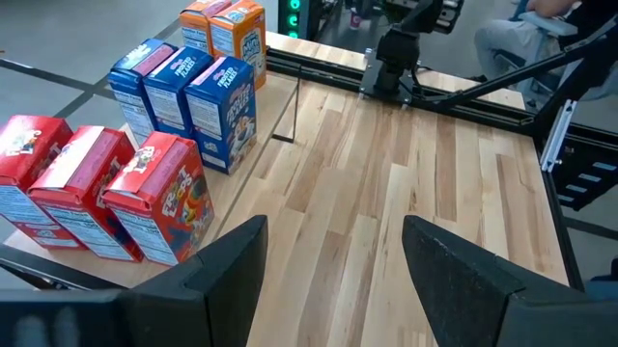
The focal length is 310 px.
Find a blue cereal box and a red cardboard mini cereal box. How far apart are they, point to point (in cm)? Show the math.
Blue cereal box: pixel (222, 90), depth ≈ 31.4 cm
Red cardboard mini cereal box: pixel (35, 135), depth ≈ 25.3 cm
Offset across the image ≈ 14.7 cm
Depth offset = 31.4 − 25.3 = 6.1 cm
Straight-line distance = √(offset across the image² + depth offset²) = √(14.7² + 6.1²) = 15.9 cm
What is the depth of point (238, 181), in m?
0.396
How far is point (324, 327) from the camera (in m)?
0.436
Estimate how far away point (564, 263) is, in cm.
53.3
